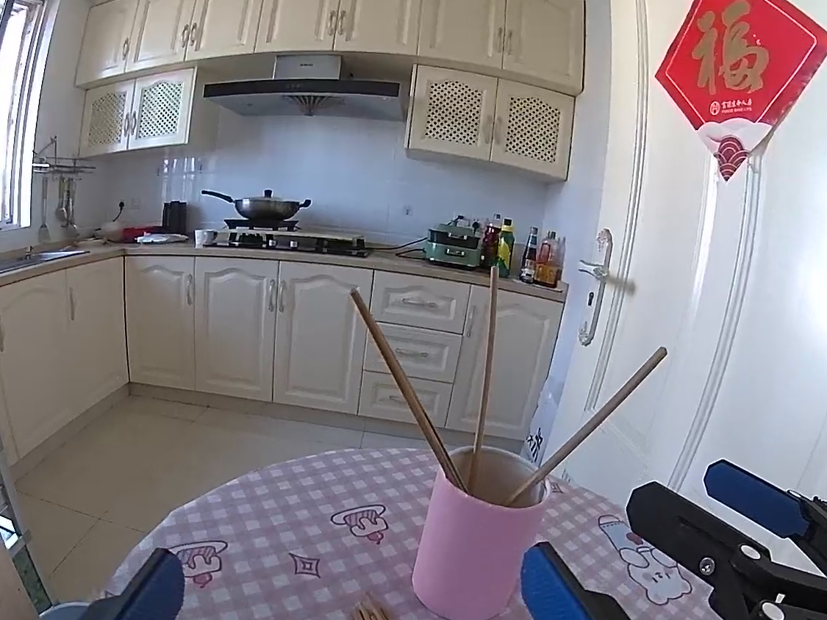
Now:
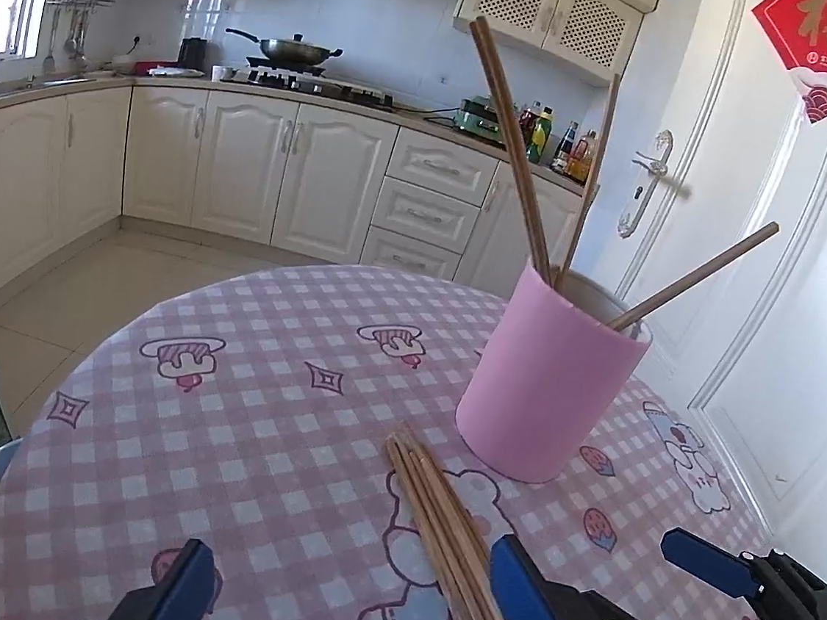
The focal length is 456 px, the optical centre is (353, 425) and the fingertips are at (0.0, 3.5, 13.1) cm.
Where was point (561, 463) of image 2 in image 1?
[502, 603]
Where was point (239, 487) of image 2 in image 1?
out of view
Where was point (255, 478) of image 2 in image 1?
out of view
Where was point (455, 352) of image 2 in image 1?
[414, 521]
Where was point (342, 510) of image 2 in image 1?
out of view
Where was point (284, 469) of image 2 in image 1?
out of view
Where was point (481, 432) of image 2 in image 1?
[428, 591]
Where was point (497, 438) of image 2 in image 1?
[439, 595]
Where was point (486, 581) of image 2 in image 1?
out of view
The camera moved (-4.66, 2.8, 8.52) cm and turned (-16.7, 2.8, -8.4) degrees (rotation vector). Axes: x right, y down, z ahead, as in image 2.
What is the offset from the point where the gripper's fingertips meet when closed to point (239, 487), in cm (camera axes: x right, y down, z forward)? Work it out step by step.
Match in image 1: out of view, so can't triangulate
Depth by eye ≈ 20.4 cm
Right of the camera ≈ -5.2 cm
Down from the camera ≈ 2.9 cm
Offset = (right, down, depth) - fingertips = (-5.2, 2.9, 20.4) - (0.0, 3.5, 13.1) = (-5.2, -0.6, 7.3) cm
Is that point where the fingertips would close? no
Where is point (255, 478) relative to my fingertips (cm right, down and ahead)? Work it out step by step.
Match in image 1: out of view, so can't triangulate
Depth by eye ≈ 21.0 cm
Right of the camera = (x - centre x) * depth / focal length = (255 - 353) * 21.0 / 456 = -4.5 cm
Down from the camera = (y - centre y) * depth / focal length = (478 - 425) * 21.0 / 456 = 2.4 cm
Offset = (right, down, depth) - fingertips = (-4.5, 2.4, 21.0) - (0.0, 3.5, 13.1) = (-4.5, -1.1, 7.9) cm
Is that point where the fingertips would close? no
